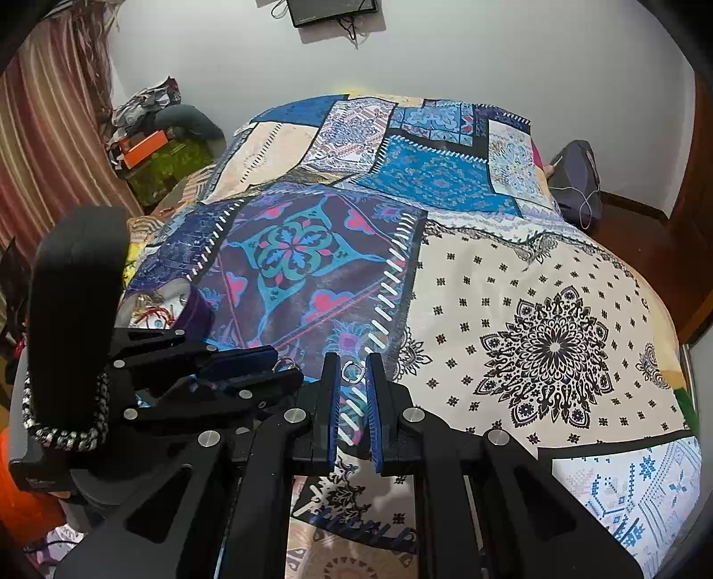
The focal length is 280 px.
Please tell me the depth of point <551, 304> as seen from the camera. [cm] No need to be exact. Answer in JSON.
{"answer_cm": 15}
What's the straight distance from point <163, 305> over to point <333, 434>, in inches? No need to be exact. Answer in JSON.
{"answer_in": 8}
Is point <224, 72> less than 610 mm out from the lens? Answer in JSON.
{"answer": false}
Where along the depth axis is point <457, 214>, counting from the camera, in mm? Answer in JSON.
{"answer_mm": 294}
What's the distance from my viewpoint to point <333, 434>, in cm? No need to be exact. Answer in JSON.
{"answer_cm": 7}
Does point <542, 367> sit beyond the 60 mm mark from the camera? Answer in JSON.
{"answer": true}
